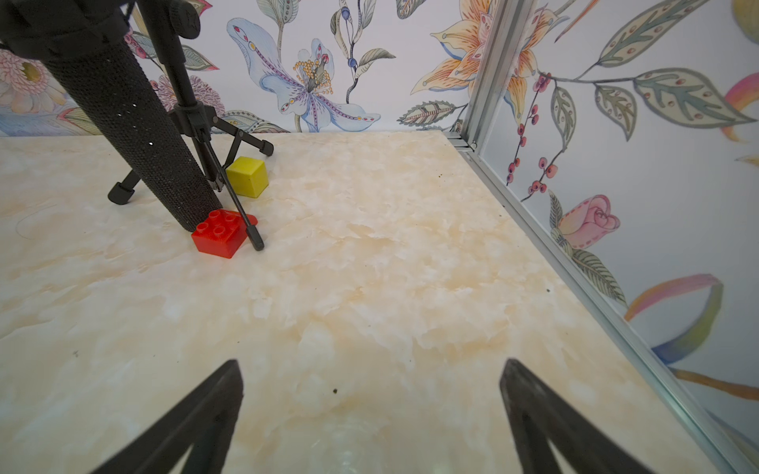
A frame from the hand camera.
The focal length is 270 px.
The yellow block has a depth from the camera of 28.0 cm.
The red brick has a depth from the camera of 22.4 cm.
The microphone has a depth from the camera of 17.0 cm.
